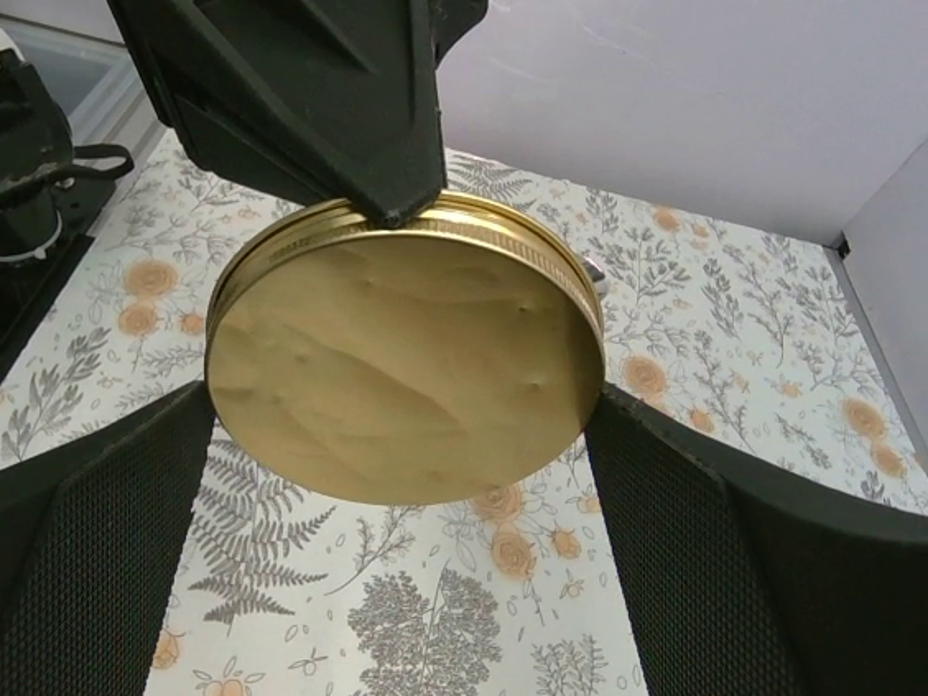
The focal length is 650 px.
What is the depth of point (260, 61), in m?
0.127
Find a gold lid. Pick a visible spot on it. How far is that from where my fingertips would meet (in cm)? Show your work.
Where the fingertips would meet: pixel (396, 394), depth ≈ 14.9 cm
Gold lid: pixel (418, 362), depth ≈ 12.7 cm
Ahead = object depth − fingertip depth = 12.7 − 14.9 = -2.2 cm
Right of the fingertips ≈ 0.5 cm
Down from the fingertips ≈ -0.9 cm
Distance = √(ahead² + right² + down²) = √((-2.2)² + 0.5² + (-0.9)²) = 2.4 cm
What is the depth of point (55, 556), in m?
0.083
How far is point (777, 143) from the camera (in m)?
0.674
